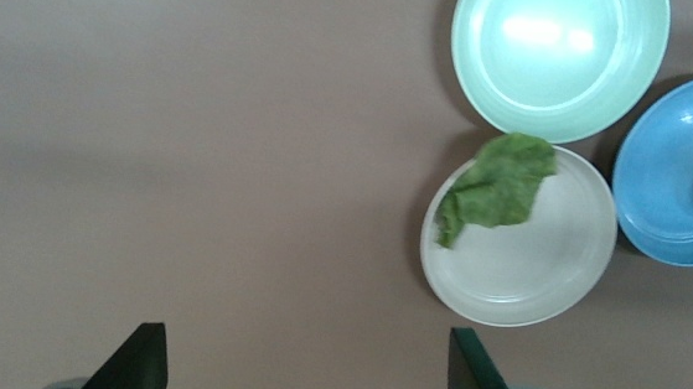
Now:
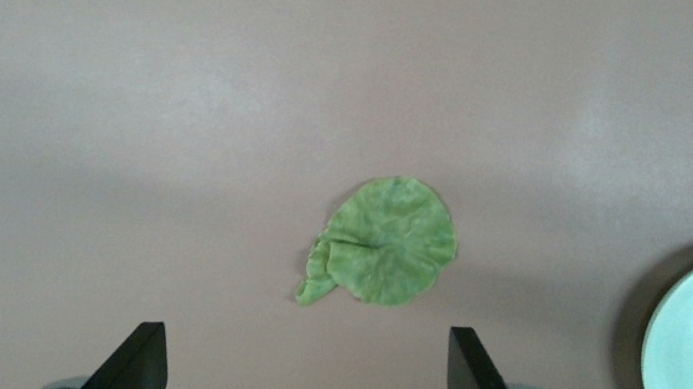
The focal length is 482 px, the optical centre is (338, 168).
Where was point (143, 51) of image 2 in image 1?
out of view
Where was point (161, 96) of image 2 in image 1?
out of view
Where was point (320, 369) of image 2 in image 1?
[161, 76]
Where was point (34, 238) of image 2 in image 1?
out of view
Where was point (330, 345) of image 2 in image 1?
[167, 50]
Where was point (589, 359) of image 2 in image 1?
[413, 50]
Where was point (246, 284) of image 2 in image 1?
out of view
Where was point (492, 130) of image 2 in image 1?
out of view
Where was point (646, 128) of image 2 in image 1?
out of view
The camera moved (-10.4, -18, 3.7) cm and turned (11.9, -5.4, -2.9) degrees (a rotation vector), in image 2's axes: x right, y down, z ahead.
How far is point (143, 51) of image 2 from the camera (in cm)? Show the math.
Match in image 1: out of view, so can't triangulate
Depth by eye: about 42.7 cm
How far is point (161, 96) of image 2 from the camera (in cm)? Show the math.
Match in image 1: out of view, so can't triangulate
Depth by eye: about 42.8 cm
